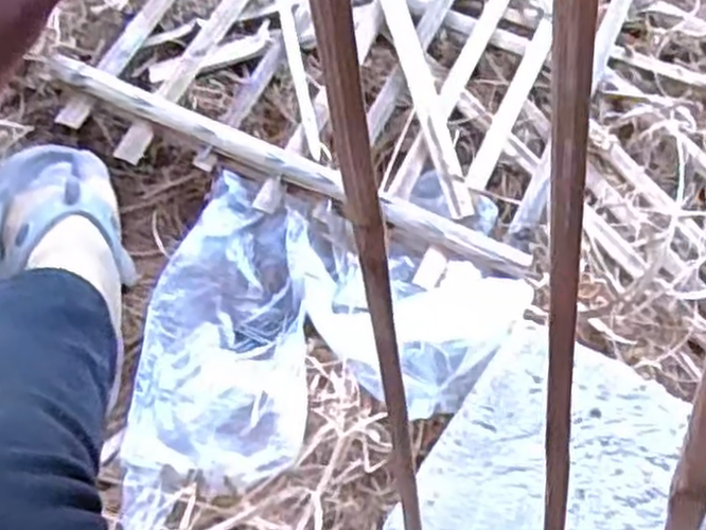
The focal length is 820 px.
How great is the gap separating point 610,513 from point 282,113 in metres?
0.489

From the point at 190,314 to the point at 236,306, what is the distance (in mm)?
43

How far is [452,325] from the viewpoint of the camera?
0.706 m

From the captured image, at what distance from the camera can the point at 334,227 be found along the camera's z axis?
0.781 metres

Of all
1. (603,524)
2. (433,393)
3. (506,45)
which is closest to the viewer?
(603,524)

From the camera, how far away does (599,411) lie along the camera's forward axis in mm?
623

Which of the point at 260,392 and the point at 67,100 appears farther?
the point at 67,100

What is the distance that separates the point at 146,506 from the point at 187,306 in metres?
0.183

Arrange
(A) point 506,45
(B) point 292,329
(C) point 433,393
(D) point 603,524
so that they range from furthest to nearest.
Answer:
(A) point 506,45 → (B) point 292,329 → (C) point 433,393 → (D) point 603,524

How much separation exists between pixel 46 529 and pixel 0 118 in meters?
0.637

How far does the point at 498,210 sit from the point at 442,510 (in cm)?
29.4

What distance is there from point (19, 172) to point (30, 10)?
0.608m

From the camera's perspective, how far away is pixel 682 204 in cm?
74.5

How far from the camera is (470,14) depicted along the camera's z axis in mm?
869

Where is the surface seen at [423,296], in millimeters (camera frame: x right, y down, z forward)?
(64, 28, 735)

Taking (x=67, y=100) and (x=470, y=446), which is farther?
(x=67, y=100)

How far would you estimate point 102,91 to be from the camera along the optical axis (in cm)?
84.4

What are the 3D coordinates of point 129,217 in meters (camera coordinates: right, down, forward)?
(-0.220, -0.048, 0.840)

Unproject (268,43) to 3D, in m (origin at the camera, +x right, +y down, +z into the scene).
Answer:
(-0.086, -0.229, 0.857)

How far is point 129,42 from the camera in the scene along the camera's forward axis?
873 mm

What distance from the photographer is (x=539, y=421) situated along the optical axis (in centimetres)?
62.7

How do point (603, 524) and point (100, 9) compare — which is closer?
point (603, 524)

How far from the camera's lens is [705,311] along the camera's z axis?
69.7cm
